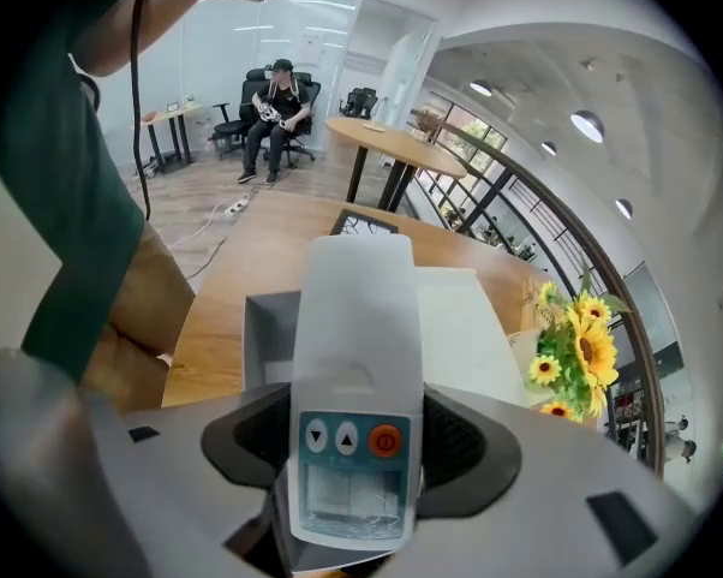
> Depth of the grey container at pixel (269, 327) from the viewer? A rough figure will do.
17 centimetres.
